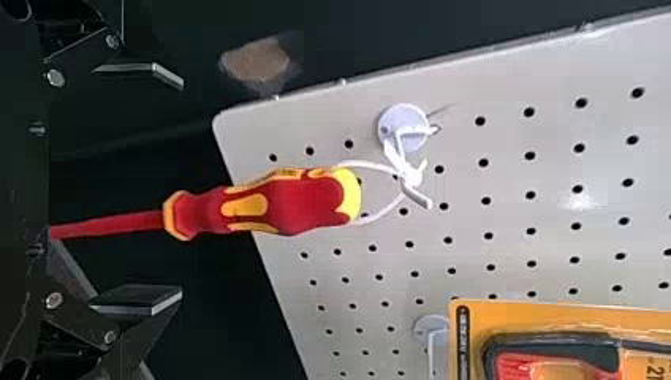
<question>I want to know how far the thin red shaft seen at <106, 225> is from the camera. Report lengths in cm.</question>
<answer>Around 19.0 centimetres</answer>
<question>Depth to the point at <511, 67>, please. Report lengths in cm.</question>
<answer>Around 20.4 centimetres</answer>
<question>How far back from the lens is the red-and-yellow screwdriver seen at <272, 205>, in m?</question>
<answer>Around 0.155 metres</answer>
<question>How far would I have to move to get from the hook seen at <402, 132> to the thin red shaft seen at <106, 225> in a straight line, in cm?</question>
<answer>Around 18.5 centimetres</answer>
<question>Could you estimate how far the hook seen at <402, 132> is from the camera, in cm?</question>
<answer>Around 22.5 centimetres</answer>
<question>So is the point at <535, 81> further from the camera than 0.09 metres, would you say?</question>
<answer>Yes</answer>
